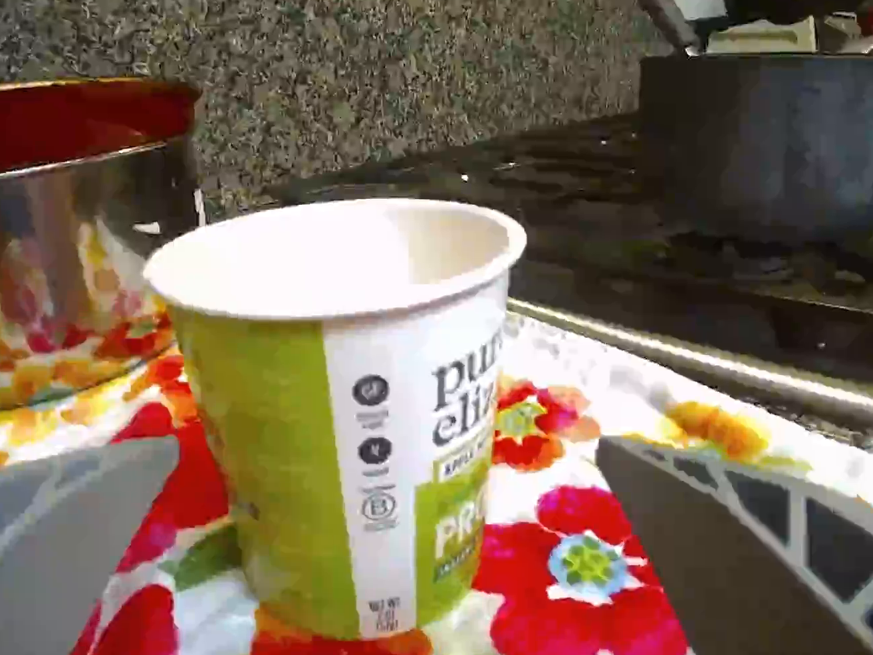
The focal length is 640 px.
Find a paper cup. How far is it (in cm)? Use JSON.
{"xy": [342, 330], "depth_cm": 11.8}
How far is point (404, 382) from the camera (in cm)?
12.5
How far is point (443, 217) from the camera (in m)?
0.181
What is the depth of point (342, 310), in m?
0.115
